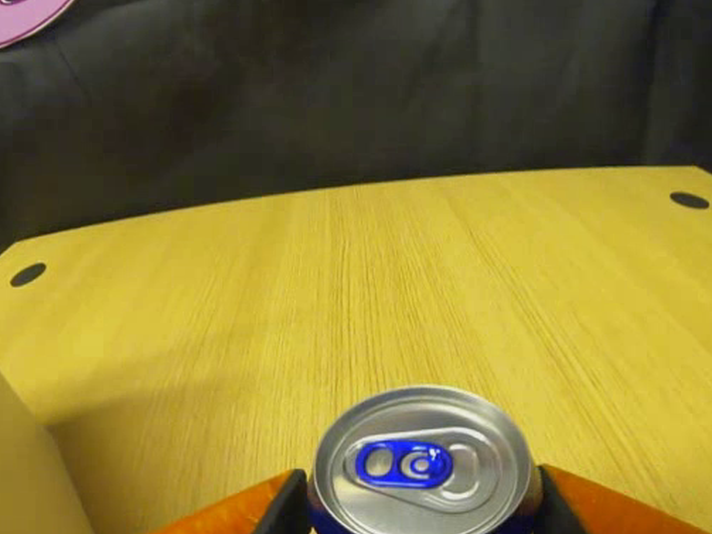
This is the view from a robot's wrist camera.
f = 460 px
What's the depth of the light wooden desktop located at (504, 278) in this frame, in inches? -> 13.8
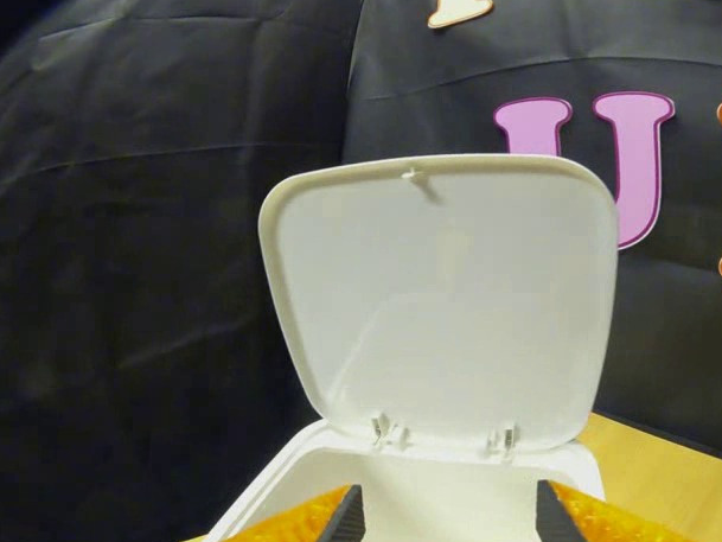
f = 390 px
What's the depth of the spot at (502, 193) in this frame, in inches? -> 7.1
